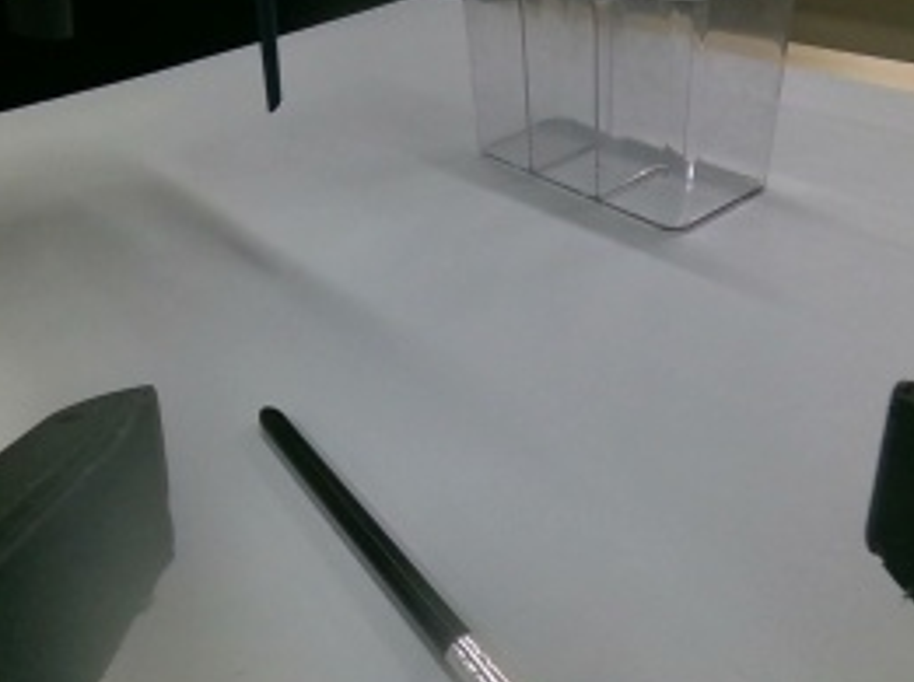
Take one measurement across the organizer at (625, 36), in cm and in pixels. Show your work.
True size ≈ 13.0 cm
Edges: (474, 87), (779, 87)
Apparent size = 779 - 474 = 305 px
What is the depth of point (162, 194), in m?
0.382
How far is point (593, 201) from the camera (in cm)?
32.0
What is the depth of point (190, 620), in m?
0.179
